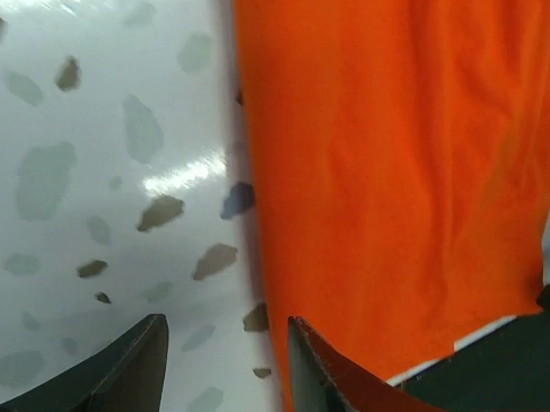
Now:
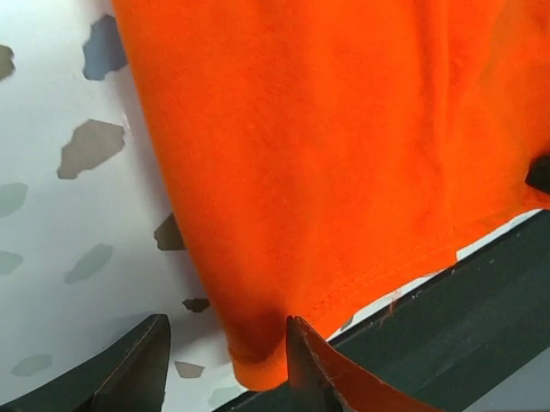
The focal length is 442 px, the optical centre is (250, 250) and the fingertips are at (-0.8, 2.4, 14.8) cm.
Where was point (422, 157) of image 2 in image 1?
[431, 275]
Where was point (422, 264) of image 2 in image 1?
[428, 351]
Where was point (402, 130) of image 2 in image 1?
[418, 255]
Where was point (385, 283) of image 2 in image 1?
[400, 364]
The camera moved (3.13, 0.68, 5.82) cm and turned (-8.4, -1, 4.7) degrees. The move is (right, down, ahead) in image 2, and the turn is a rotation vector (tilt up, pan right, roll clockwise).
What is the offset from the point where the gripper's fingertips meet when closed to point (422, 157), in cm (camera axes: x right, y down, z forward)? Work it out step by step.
In image 1: (431, 275)
Lens distortion: small
Corrected for the turn = (431, 275) rotated by (8.4, 1, -4.7) degrees = (440, 195)
Parallax in y = 195 - 157 = 38 px
Pixels from centre = 195 - 250 = -55 px
Depth = (focal length * move down - pixels from centre * move ahead) / parallax = (442 * 0.68 - (-55) * 5.82) / 38 = (300.56 - (-320.1)) / 38 = 620.66 / 38 = 16.3 cm
Right of the camera = (x - centre x) * depth / focal length = (422 - 250) * 16.3 / 442 = 6.3 cm
Down from the camera = (y - centre y) * depth / focal length = (157 - 250) * 16.3 / 442 = -3.4 cm
Offset = (right, down, depth) - fingertips = (6.3, -3.4, 16.3) - (-0.8, 2.4, 14.8) = (7.1, -5.8, 1.5) cm
Between the fingers? no
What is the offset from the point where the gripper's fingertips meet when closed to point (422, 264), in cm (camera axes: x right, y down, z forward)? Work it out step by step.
In image 1: (428, 351)
Lens distortion: small
Corrected for the turn = (428, 351) rotated by (8.4, 1, -4.7) degrees = (438, 270)
Parallax in x = 438 - 422 = 16 px
Pixels from centre = 438 - 250 = 188 px
Depth = (focal length * move right - pixels from centre * move ahead) / parallax = (442 * 3.13 - 188 * 5.82) / 16 = (1383.46 - 1094.16) / 16 = 289.3 / 16 = 18.1 cm
Right of the camera = (x - centre x) * depth / focal length = (422 - 250) * 18.1 / 442 = 7.0 cm
Down from the camera = (y - centre y) * depth / focal length = (264 - 250) * 18.1 / 442 = 0.6 cm
Offset = (right, down, depth) - fingertips = (7.0, 0.6, 18.1) - (-0.8, 2.4, 14.8) = (7.8, -1.8, 3.3) cm
Between the fingers? no
